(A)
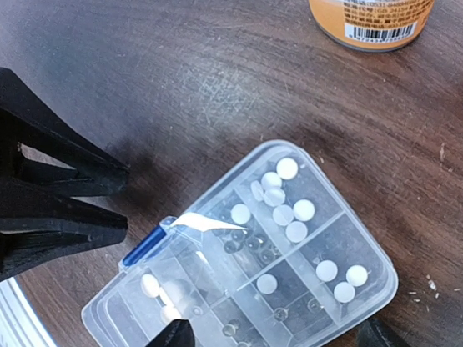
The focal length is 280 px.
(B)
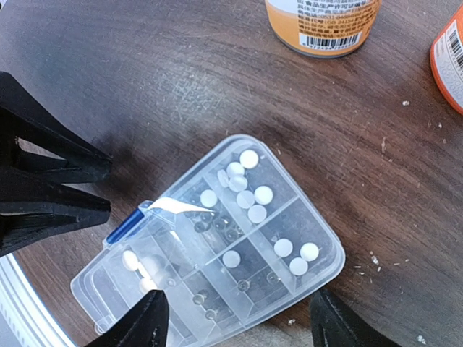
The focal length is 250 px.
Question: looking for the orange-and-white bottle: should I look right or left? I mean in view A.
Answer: right

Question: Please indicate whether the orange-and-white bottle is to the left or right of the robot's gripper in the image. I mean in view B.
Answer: right

